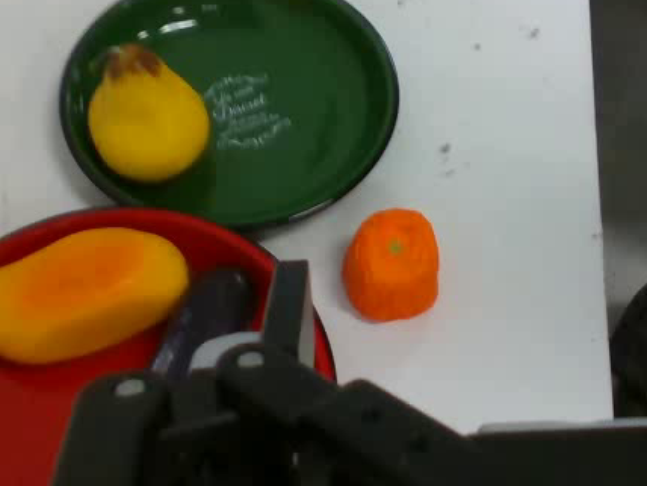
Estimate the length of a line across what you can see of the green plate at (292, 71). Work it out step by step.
Real size ≈ 21.8 cm
Edge pixels: (69, 59), (391, 130)
Apparent size = sqrt((391 - 69)^2 + (130 - 59)^2) = 330 px
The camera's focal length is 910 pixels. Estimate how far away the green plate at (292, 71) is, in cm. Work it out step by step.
Depth = focal length * real size / apparent size = 910 * 21.8 / 330 = 60.1 cm
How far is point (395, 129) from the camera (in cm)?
62.7
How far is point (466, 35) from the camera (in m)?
0.681
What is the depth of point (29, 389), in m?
0.508
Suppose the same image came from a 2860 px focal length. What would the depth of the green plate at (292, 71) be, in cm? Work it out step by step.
Depth = focal length * real size / apparent size = 2860 * 21.8 / 330 = 188.9 cm
